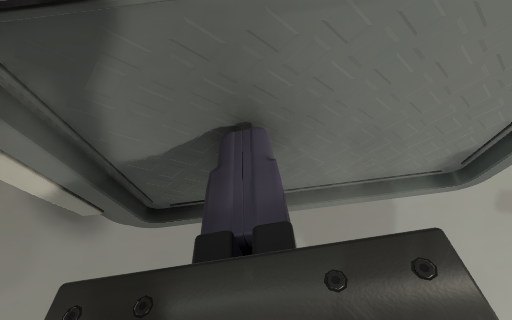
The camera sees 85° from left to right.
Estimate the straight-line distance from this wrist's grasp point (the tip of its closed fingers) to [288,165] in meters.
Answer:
0.044

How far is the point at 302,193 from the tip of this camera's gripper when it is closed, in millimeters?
89

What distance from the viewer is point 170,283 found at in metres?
0.066

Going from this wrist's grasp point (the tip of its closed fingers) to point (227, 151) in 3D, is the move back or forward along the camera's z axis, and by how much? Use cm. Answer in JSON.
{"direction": "back", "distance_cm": 2.3}

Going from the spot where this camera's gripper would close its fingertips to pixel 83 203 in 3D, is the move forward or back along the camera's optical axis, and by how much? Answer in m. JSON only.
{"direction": "forward", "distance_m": 0.033}

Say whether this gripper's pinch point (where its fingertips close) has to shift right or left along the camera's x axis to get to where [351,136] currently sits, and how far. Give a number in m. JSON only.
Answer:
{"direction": "right", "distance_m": 0.053}

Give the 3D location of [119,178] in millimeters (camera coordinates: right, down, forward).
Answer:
(-79, 11, 161)

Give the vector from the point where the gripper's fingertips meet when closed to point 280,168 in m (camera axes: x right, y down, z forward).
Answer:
(0.017, 0.005, 0.040)

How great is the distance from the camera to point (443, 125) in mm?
148

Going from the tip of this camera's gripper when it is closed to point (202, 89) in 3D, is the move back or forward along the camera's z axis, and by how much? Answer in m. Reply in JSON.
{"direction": "back", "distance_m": 0.026}

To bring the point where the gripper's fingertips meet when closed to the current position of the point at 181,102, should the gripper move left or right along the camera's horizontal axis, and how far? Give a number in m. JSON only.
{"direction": "left", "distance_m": 0.028}

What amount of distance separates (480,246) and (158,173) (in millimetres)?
352

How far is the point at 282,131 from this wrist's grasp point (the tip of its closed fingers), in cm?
2.2

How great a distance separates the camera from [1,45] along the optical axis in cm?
8.2

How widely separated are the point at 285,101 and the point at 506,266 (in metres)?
0.344

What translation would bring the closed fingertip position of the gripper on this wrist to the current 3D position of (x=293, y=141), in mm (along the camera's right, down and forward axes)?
(22, -10, 15)

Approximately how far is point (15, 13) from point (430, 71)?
0.451ft

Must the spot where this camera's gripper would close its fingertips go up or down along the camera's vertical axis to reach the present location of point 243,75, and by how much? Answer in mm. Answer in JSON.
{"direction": "up", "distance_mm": 31}

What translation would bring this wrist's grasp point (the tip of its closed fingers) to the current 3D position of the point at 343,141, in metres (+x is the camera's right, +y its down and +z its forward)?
(0.050, -0.011, 0.021)

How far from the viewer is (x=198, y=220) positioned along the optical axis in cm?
21.2
